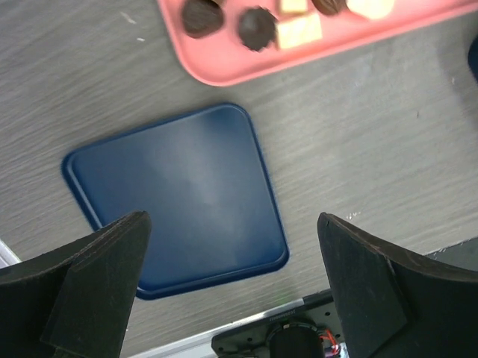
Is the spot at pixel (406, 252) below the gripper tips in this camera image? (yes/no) yes
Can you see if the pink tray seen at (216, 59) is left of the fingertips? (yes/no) yes
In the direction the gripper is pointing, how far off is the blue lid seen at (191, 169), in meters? 0.107 meters
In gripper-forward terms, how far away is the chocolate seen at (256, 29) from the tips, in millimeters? 142 millimeters
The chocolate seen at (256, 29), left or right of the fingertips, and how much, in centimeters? right by 1.7 centimeters
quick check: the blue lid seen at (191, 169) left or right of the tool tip left
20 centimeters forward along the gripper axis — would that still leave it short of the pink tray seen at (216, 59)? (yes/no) no
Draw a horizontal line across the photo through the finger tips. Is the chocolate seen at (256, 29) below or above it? above
